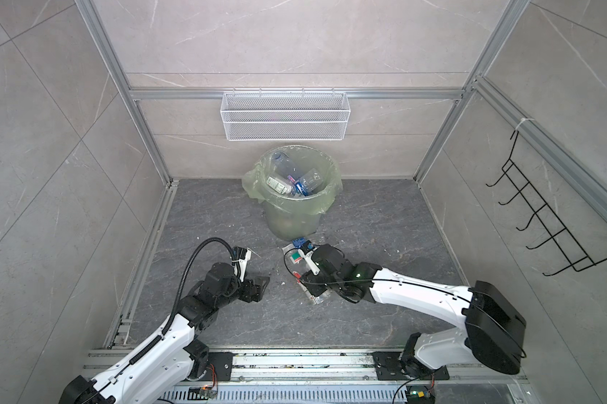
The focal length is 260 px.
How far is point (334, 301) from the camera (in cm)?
87.5
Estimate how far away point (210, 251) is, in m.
0.990
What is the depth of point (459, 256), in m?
1.031
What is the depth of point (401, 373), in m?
0.741
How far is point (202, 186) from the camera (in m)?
1.208
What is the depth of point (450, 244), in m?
1.073
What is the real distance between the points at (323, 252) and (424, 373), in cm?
39.2
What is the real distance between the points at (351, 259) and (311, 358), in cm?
36.0
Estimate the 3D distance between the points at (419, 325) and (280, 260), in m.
0.491
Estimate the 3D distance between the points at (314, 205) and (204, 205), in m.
0.512
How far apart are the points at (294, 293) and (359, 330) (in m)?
0.229
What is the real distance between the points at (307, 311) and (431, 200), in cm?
78.4
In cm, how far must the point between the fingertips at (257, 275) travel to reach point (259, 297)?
10.2
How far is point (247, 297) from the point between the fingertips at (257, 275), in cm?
10.8
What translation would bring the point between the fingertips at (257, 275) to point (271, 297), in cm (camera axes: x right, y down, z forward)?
4.2, 8.9, 5.5
